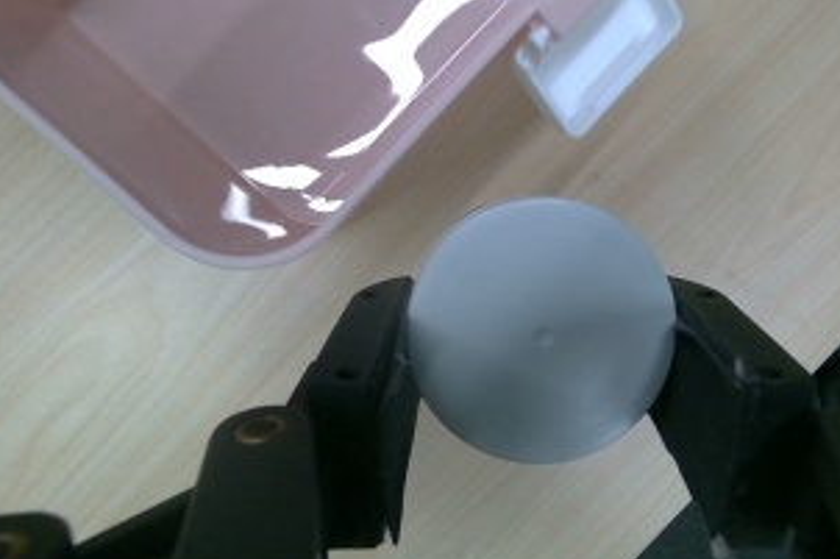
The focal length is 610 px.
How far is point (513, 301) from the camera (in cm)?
8.5
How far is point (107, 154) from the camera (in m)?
0.136
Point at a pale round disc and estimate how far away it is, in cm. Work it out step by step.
Pixel: (543, 307)
Endpoints: (542, 198), (542, 460)
Span in the image = 460 - 198 = 262 px
Real span ≈ 3.7 cm
Distance = focal length · real span / span in the image = 610 · 3.7 / 262 = 8.6 cm
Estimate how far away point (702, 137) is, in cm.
28.0
